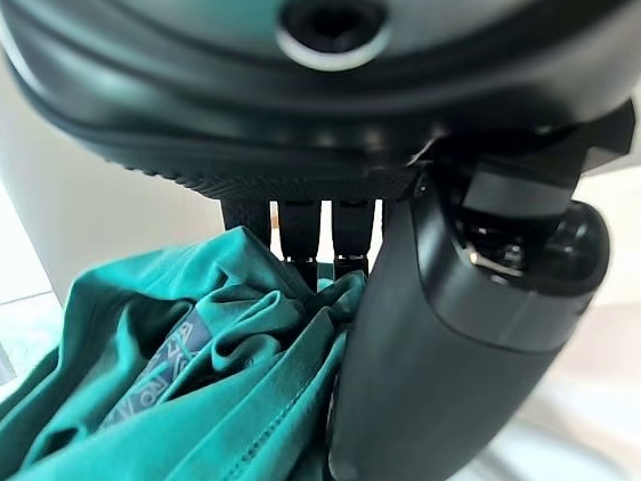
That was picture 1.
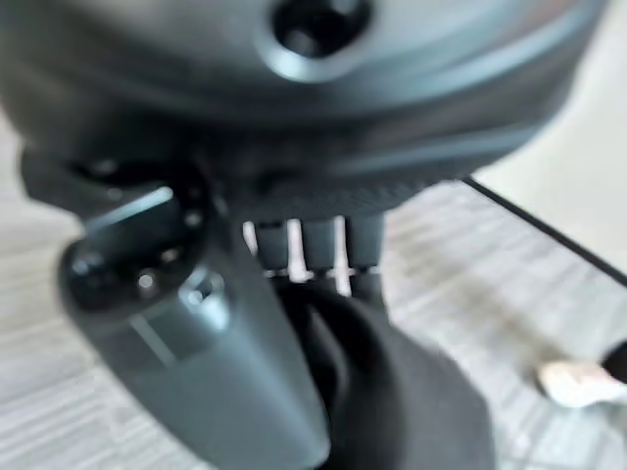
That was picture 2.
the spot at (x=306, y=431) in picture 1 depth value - 3 inches.
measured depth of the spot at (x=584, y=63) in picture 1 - 2 inches.
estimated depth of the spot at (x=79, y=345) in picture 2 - 21 inches.
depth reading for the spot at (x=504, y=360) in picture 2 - 29 inches.
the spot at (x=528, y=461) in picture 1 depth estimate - 4 inches.
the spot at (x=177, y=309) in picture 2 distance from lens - 2 inches.
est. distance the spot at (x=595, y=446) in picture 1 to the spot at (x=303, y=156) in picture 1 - 5 inches.
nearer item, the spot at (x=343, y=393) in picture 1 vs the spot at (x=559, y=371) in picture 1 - The spot at (x=343, y=393) in picture 1.
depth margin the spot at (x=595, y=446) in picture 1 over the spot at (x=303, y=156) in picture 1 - 2 inches.
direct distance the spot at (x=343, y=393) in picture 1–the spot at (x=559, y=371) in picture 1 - 5 inches.
